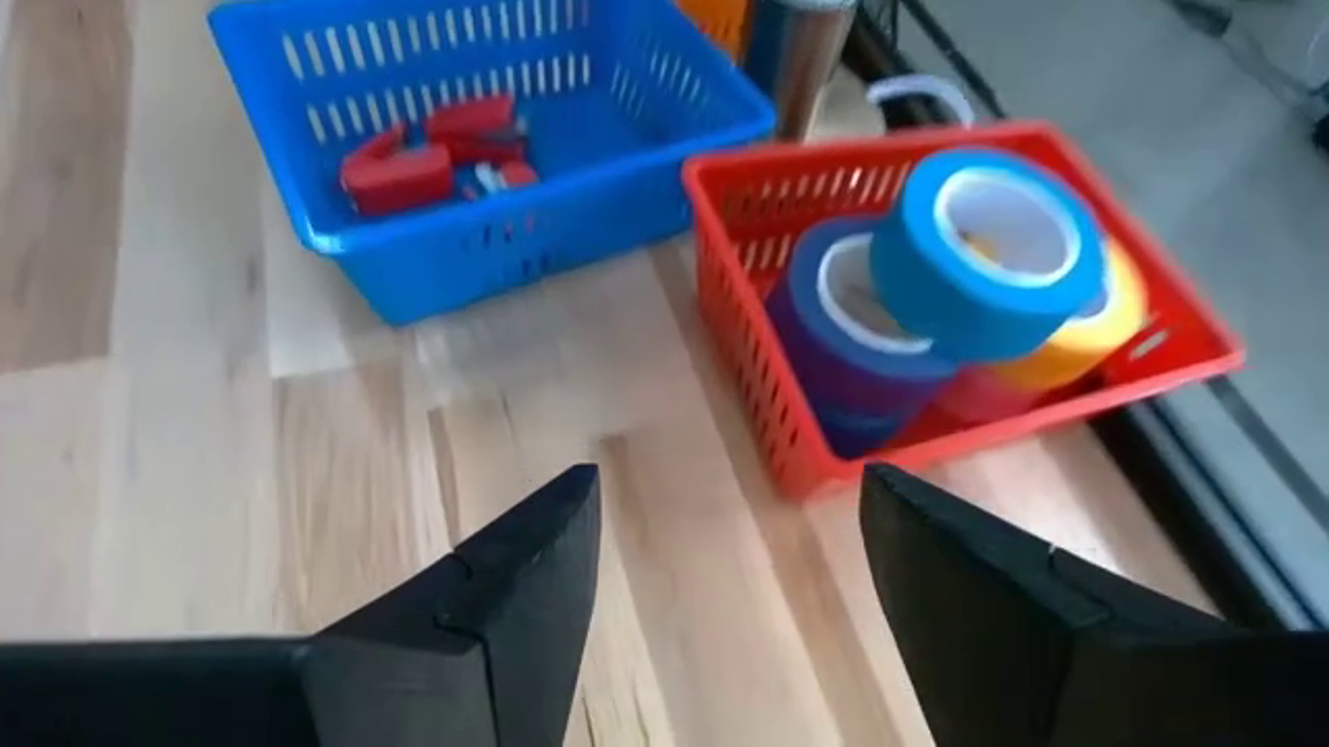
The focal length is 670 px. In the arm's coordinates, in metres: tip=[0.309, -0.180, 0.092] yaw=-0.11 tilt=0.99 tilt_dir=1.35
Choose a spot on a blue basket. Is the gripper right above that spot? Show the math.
Blue basket: pixel (478, 229)
Where the gripper would land: (659, 641)
Gap right in the image: about -0.063 m
Gap up in the image: about 0.104 m
Image right, in the arm's axes = (cos(yaw), sin(yaw)) = (cos(-0.11), sin(-0.11)) = (0.994, -0.110)
Image up, in the arm's axes = (-sin(yaw), cos(yaw)) = (0.110, 0.994)
Move = gap right * image right + gap up * image up = -0.063 * (0.994, -0.110) + 0.104 * (0.110, 0.994) = (-0.051, 0.110) m
New position = tip + move = (0.309, -0.180) + (-0.051, 0.110) = (0.258, -0.070) m
Distance to move = sqrt((-0.051)^2 + 0.110^2) = 0.121 m
Lined up (within 0.02 m)? 0.121 >= 0.02, so no
